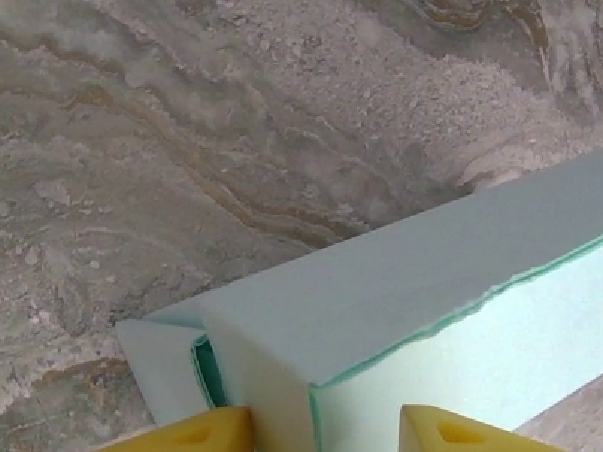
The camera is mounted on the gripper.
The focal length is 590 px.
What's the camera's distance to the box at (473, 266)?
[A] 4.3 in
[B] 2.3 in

A

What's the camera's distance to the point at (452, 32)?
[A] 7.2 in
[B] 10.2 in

B

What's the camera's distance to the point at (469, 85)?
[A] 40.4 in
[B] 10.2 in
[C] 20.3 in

B

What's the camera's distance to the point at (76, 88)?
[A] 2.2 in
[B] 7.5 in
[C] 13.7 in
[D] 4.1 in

B

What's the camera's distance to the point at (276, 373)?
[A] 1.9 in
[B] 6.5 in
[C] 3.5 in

C

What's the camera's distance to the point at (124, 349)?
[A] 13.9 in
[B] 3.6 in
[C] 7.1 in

C

